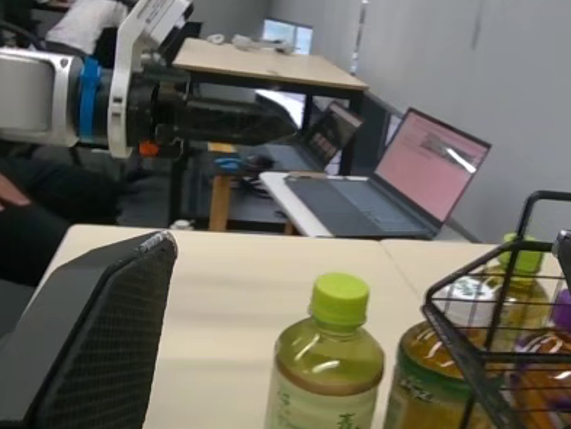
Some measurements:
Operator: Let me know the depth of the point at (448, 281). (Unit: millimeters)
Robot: roughly 237 mm
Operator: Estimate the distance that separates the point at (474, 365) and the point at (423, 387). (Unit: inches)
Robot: roughly 4.5 in
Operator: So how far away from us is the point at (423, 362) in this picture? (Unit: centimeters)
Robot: roughly 31.3 cm
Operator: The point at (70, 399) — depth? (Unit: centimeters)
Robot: roughly 6.4 cm
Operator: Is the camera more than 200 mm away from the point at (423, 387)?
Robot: yes
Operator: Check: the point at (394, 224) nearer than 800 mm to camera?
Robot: no
